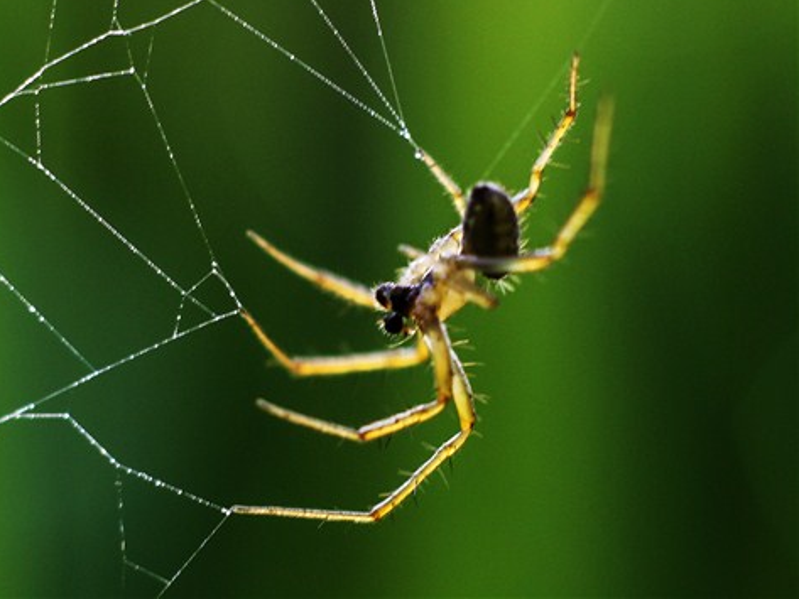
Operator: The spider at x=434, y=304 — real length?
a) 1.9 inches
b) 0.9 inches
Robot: b) 0.9 inches
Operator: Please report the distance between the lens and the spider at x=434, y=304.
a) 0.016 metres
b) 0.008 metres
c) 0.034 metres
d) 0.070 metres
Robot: d) 0.070 metres
